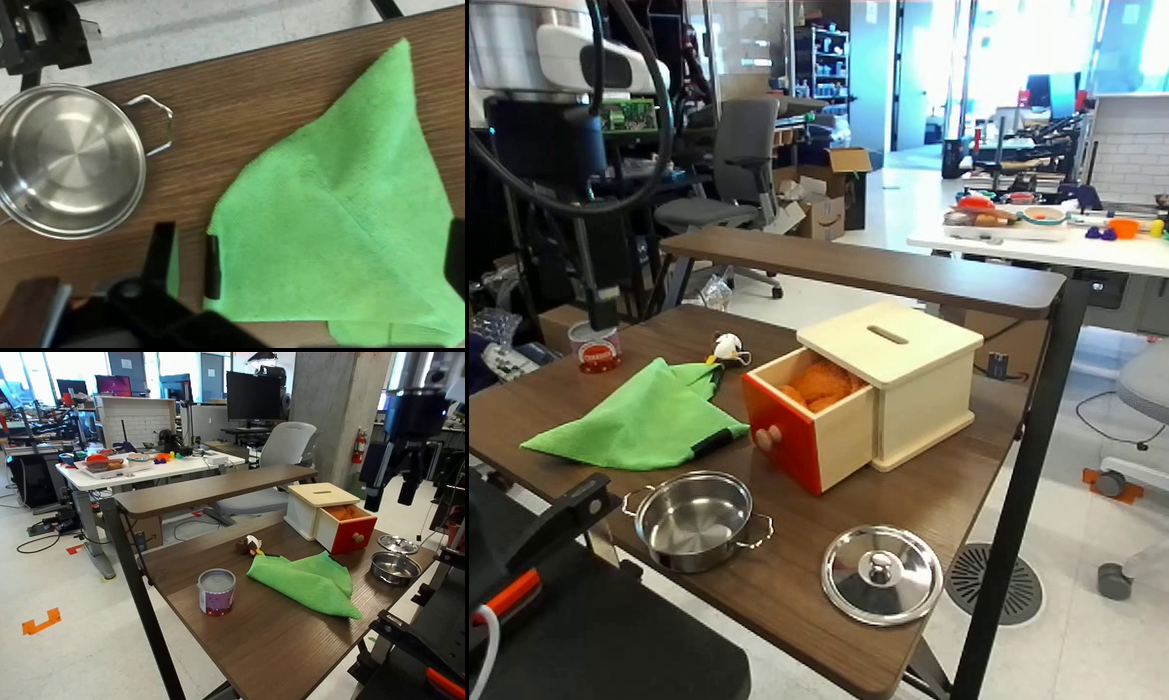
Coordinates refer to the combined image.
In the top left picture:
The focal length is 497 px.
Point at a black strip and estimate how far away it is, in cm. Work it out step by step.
Pixel: (212, 268)
Edges: (212, 235), (212, 299)
Apparent size = 299 − 235 = 64 px
Physical size ≈ 4.6 cm
Distance from the camera = focal length × physical size ÷ apparent size = 497 × 4.6 ÷ 64 = 35.7 cm
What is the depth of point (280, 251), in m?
0.354
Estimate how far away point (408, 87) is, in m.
0.303
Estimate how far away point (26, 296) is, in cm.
10.8
